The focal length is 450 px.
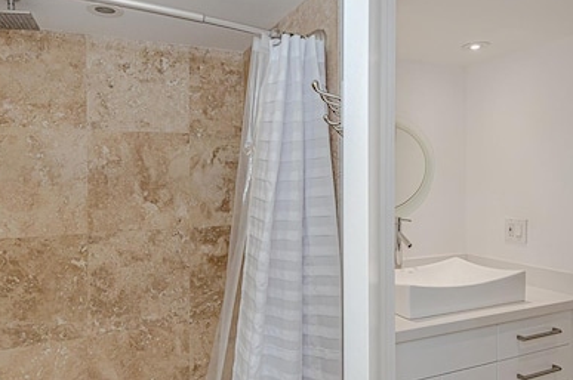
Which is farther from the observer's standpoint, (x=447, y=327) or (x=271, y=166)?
(x=447, y=327)

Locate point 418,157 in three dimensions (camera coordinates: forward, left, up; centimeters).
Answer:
(246, -71, 18)

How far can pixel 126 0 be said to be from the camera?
1.16 metres

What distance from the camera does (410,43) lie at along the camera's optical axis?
7.12 ft

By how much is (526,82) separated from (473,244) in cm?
91

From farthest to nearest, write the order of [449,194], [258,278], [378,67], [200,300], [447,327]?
[449,194] → [200,300] → [447,327] → [258,278] → [378,67]

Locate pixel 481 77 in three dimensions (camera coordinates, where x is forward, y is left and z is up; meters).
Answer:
(2.53, -1.08, 0.63)

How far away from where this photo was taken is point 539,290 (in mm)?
2190

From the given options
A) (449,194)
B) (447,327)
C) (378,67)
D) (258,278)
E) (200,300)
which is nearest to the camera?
(378,67)

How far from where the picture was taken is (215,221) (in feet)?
6.80

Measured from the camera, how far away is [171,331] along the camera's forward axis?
197cm

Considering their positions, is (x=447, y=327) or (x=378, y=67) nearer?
(x=378, y=67)

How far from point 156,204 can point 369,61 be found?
67.5 inches

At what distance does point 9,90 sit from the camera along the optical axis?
170 centimetres

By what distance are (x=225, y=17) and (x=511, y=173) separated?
5.45 feet

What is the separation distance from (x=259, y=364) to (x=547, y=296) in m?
1.49

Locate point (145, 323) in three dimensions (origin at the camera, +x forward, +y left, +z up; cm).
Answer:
(192, 62, -58)

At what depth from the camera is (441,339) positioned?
170cm

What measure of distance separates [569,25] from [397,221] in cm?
112

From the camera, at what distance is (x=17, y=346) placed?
5.62 feet

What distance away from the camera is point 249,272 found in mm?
1340

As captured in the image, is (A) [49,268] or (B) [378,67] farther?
(A) [49,268]

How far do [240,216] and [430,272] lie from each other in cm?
127
